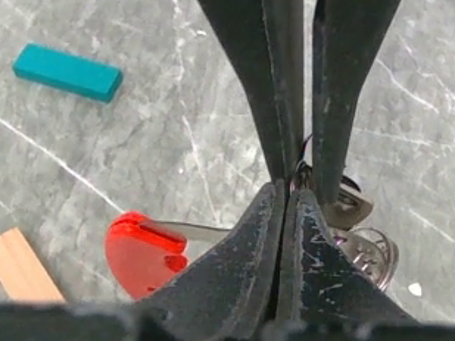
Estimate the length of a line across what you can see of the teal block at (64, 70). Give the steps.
Actual span ≈ 7.9 cm
Opposite edges: (18, 57), (118, 87)
Span in the image = √((118 − 18)² + (87 − 57)²) = 104 px
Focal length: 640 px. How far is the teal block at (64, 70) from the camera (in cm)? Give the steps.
Distance = focal length × actual span / span in the image = 640 × 7.9 / 104 = 48.6 cm
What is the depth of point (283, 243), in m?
0.106
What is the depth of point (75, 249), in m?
0.412
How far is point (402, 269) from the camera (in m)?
0.432
